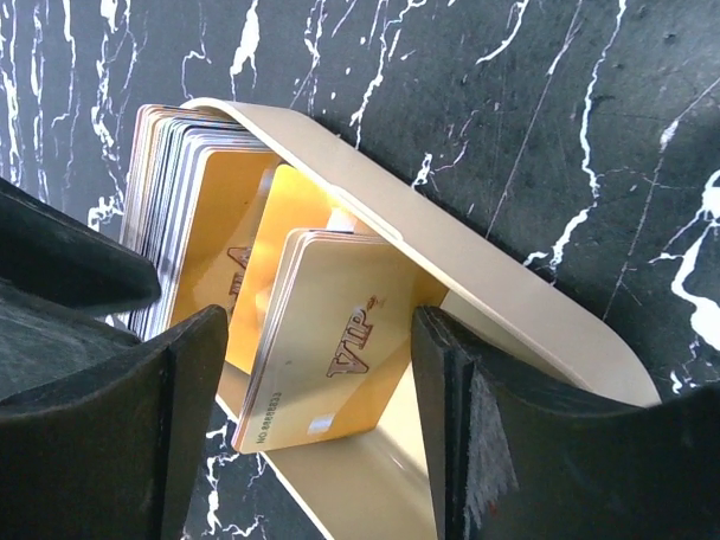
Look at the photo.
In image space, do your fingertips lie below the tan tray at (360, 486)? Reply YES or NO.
NO
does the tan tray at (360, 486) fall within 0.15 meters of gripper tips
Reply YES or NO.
YES
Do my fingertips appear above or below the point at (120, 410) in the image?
above
